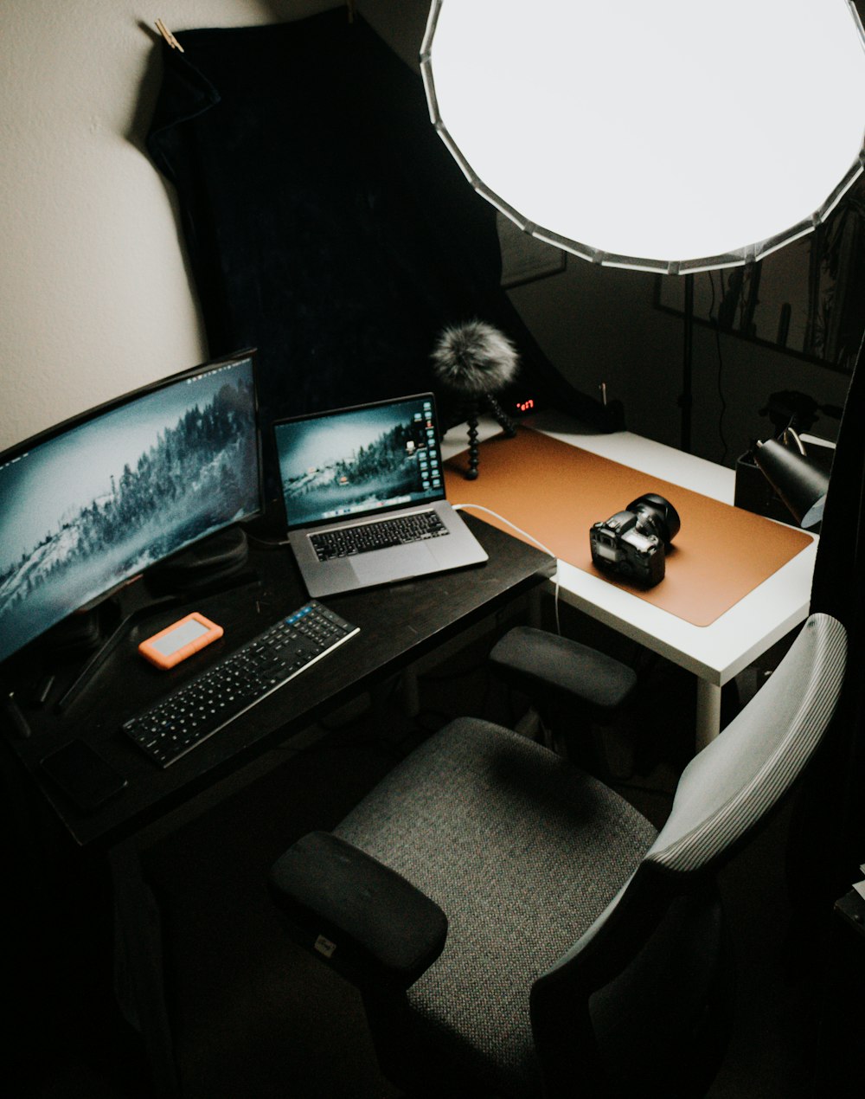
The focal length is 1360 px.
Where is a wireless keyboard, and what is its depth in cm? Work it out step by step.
Location: (236, 683)
Edges: (140, 746), (337, 617)
Apparent size = sqrt((337 - 140)^2 + (746 - 617)^2) = 235 px
True size: about 35.9 cm
Distance = focal length * true size / apparent size = 1360 * 35.9 / 235 = 207.8 cm
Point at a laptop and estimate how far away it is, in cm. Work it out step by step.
Location: (368, 497)
Edges: (317, 414), (419, 574)
Apparent size = sqrt((419 - 317)^2 + (574 - 414)^2) = 190 px
True size: about 32.7 cm
Distance = focal length * true size / apparent size = 1360 * 32.7 / 190 = 234.1 cm
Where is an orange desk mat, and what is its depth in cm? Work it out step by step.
Location: (605, 489)
Edges: (451, 459), (774, 572)
Apparent size = sqrt((774 - 451)^2 + (572 - 459)^2) = 342 px
True size: about 60.3 cm
Distance = focal length * true size / apparent size = 1360 * 60.3 / 342 = 239.8 cm
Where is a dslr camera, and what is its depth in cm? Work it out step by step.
Location: (636, 540)
Edges: (607, 572), (669, 503)
Apparent size = sqrt((669 - 607)^2 + (572 - 503)^2) = 93 px
True size: about 15.2 cm
Distance = focal length * true size / apparent size = 1360 * 15.2 / 93 = 222.3 cm
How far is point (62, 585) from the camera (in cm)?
204.9
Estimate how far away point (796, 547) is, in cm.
225.3
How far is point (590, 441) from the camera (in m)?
2.638
